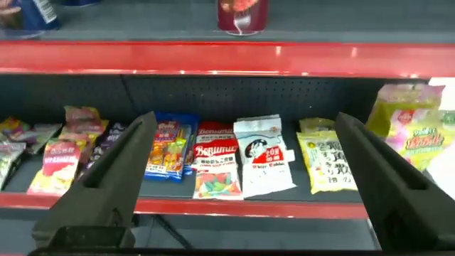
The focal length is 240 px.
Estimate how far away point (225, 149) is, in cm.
63.7
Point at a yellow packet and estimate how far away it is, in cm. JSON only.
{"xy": [325, 163], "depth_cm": 63.1}
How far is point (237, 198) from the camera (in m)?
0.583
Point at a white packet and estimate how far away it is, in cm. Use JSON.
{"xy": [267, 177], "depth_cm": 60.3}
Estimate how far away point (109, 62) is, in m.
0.295
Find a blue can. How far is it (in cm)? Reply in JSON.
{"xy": [27, 15], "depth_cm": 28.6}
